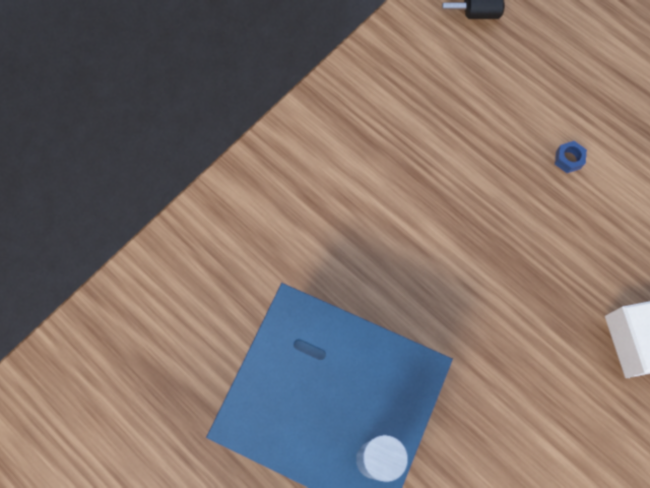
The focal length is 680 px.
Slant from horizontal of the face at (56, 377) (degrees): 0
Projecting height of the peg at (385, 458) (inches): 2.2
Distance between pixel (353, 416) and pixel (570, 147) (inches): 8.9
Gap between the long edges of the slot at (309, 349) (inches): 0.2
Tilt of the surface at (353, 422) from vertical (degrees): 90
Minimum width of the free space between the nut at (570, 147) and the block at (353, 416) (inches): 6.1
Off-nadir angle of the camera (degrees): 18
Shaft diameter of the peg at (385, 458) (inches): 0.6
